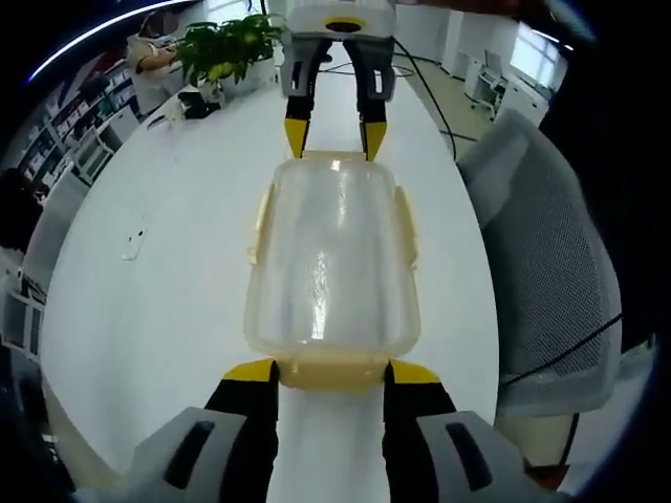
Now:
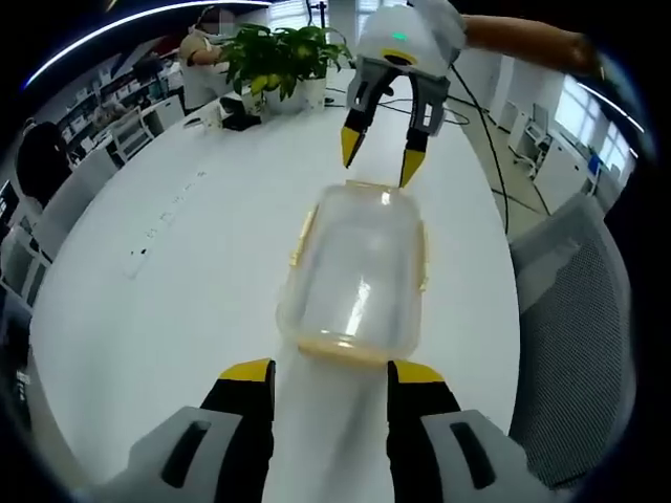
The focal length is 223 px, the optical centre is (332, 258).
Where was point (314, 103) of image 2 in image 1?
[265, 80]
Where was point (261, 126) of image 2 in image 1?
[221, 111]
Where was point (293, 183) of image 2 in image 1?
[260, 147]
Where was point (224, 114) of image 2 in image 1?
[184, 107]
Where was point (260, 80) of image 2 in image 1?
[215, 69]
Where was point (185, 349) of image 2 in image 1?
[194, 294]
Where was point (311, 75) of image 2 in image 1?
[260, 57]
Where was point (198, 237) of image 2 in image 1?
[188, 206]
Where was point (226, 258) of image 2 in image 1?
[217, 213]
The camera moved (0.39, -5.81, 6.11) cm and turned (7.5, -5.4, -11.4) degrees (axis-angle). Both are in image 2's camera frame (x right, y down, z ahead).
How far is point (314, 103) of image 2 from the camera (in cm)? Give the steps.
Match in image 1: (265, 80)
Lens distortion: too large to triangulate
Estimated depth: about 54.2 cm
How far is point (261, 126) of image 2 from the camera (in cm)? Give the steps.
Match in image 1: (221, 111)
Lens distortion: too large to triangulate
Estimated depth: about 51.8 cm
